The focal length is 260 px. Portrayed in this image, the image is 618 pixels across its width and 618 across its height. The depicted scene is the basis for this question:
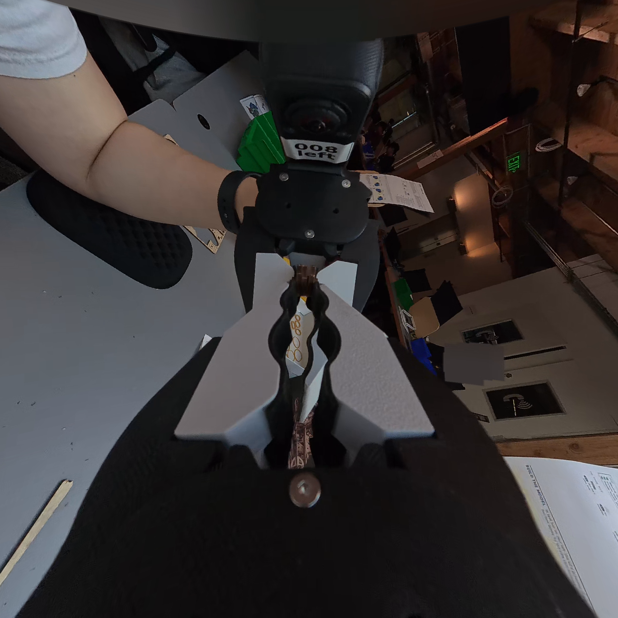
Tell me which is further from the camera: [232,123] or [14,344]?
[232,123]

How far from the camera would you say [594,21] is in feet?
8.622

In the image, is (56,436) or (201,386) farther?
(56,436)

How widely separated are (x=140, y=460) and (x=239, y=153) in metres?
0.770

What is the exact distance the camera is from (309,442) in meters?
0.413

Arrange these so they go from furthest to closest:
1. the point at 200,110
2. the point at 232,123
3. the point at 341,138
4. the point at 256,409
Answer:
1. the point at 232,123
2. the point at 200,110
3. the point at 341,138
4. the point at 256,409

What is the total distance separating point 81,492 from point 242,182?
0.333m

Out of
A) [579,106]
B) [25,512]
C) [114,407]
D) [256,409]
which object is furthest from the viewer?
[579,106]

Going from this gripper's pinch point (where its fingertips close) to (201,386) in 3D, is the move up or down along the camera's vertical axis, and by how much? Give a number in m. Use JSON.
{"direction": "down", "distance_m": 0.036}

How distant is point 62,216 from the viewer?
0.941 feet

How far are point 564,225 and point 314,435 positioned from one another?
6.157 meters

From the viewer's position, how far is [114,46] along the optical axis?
800 mm

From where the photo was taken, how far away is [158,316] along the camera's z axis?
0.360 meters

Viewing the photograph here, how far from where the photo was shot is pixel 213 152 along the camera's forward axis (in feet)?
2.011

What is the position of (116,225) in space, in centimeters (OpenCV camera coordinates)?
(-24.6, -10.6, 33.1)

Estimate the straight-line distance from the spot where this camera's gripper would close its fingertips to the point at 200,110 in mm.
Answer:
714

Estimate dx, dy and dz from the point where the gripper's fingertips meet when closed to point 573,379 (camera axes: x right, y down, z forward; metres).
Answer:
(3.680, 0.995, 3.449)

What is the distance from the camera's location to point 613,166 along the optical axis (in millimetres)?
2974

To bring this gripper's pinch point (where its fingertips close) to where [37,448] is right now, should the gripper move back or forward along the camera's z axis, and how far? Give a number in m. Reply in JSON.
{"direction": "forward", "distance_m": 0.073}

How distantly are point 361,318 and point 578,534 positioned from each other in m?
0.550

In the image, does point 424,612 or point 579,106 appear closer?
point 424,612

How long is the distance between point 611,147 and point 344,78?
16.643 feet

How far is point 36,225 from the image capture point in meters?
0.277

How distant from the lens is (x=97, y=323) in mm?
296

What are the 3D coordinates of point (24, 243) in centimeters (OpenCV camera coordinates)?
(-29.0, -6.7, 26.5)

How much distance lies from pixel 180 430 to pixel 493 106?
5.993 metres

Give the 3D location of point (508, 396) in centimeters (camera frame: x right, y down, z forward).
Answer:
(302.1, 132.7, 392.2)
